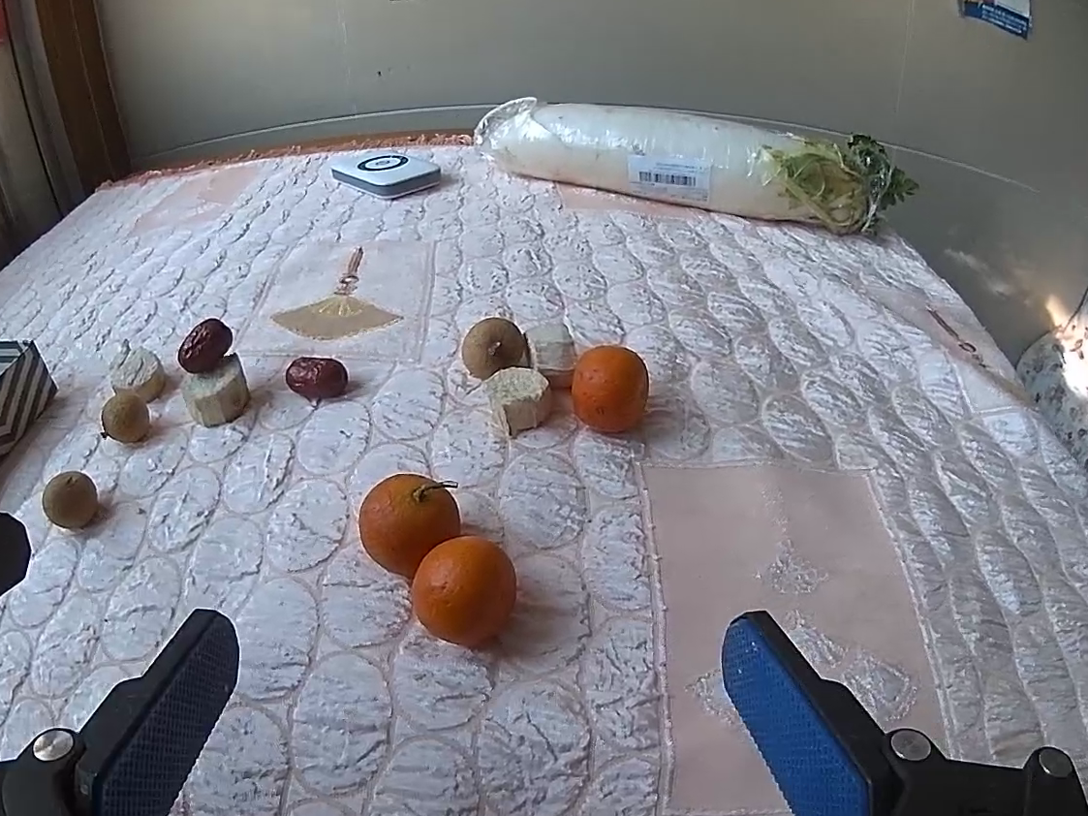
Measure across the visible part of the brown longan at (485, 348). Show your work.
Real size ≈ 2.9 cm
Edges: (461, 356), (525, 336)
Size in the image = √((525 - 461)² + (356 - 336)²) = 67 px
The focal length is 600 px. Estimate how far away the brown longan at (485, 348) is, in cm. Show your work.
Depth = focal length · real size / size in the image = 600 · 2.9 / 67 = 26.0 cm
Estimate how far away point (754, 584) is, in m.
0.18
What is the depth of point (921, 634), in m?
0.15
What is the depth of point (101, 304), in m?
0.36
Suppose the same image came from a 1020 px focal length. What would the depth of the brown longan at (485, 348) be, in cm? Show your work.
Depth = focal length · real size / size in the image = 1020 · 2.9 / 67 = 44.1 cm
